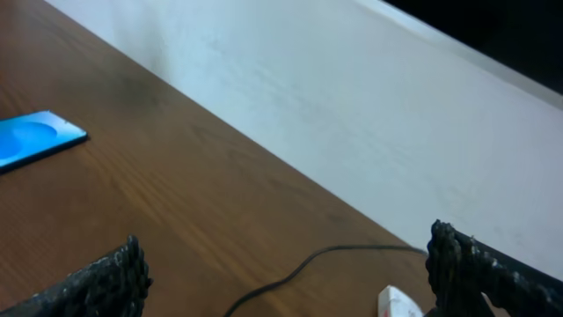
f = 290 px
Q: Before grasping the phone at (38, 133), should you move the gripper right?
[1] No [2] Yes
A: [1] No
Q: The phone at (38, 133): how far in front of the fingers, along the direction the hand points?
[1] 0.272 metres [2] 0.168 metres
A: [1] 0.272 metres
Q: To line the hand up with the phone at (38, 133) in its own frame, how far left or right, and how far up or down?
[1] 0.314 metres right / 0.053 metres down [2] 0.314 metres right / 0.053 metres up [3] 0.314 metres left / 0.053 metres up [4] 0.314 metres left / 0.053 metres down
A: [4] 0.314 metres left / 0.053 metres down
